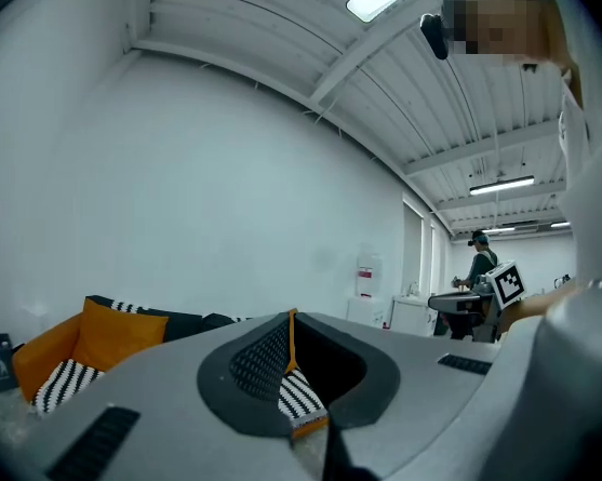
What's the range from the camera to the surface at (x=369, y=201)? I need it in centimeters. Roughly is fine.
194 cm
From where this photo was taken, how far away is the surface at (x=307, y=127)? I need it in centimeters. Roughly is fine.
147 cm
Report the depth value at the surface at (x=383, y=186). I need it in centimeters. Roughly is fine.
218 cm
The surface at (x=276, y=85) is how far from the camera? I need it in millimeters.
1131 mm
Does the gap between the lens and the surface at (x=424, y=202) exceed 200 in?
no
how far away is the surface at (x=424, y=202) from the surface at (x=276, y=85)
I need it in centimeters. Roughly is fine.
378 cm
